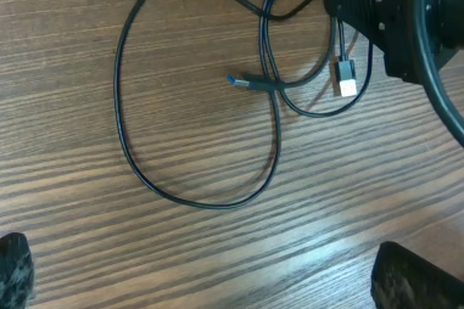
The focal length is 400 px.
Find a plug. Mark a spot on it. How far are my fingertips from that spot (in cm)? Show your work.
Where the fingertips would meet: at (204, 257), depth ≈ 9.5 cm
Plug: at (346, 67), depth ≈ 32.7 cm
Forward = object depth - fingertip depth = 32.7 - 9.5 = 23.2 cm
Right of the fingertips ≈ 11.6 cm
Down from the fingertips ≈ -7.6 cm
Total distance = √(forward² + right² + down²) = √(23.2² + 11.6² + (-7.6)²) = 27.0 cm
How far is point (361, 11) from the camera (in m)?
0.281
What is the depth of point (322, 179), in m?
0.328
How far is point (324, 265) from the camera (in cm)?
33.1
